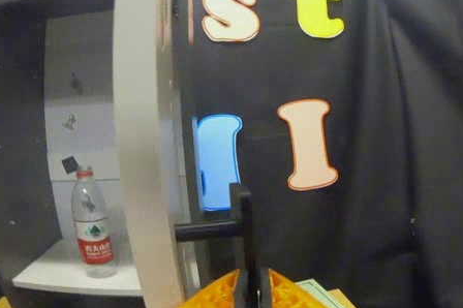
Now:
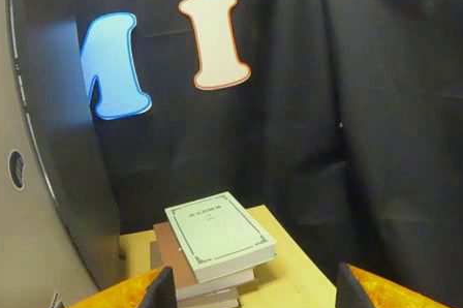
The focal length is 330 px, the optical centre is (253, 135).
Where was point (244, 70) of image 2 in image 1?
[332, 174]
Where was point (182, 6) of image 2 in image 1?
[281, 112]
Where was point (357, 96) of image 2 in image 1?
[431, 197]
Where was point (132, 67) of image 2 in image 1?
[236, 167]
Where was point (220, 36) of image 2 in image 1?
[313, 142]
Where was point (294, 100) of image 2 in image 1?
[375, 198]
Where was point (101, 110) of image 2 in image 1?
[206, 202]
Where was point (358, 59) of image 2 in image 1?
[434, 164]
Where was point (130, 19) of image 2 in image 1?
[236, 121]
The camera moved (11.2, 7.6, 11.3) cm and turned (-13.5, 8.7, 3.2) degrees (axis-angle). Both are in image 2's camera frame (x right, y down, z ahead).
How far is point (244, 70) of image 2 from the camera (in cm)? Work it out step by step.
Match in image 1: (332, 174)
Lens distortion: too large to triangulate
Depth by eye: about 85.3 cm
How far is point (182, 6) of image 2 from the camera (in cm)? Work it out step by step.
Match in image 1: (281, 112)
Lens distortion: too large to triangulate
Depth by eye: about 76.3 cm
